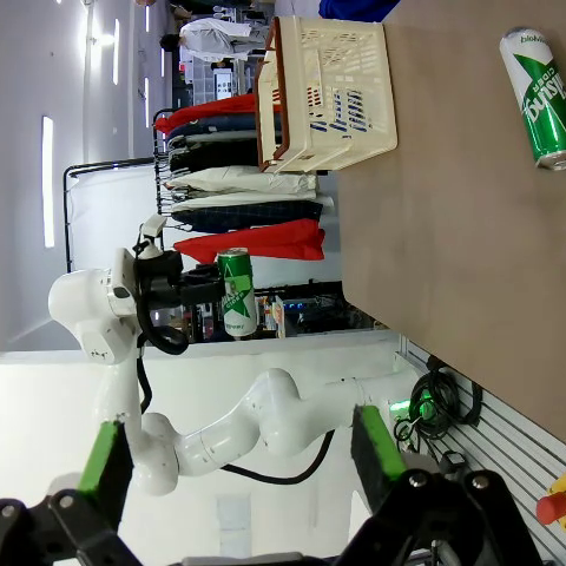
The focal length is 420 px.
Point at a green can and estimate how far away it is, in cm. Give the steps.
Location: (236, 294)
Edges: (224, 295), (254, 291)
Size in pixels = √((254 − 224)² + (295 − 291)²) = 30 px
Physical size ≈ 4.7 cm
Depth = focal length × physical size ÷ size in pixels = 420 × 4.7 ÷ 30 = 65.8 cm
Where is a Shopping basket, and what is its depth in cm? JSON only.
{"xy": [327, 89], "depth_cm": 66.6}
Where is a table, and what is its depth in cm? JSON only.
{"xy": [486, 236], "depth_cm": 46.8}
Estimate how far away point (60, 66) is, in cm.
353.2
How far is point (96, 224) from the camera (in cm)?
279.2
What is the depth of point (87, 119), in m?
4.534
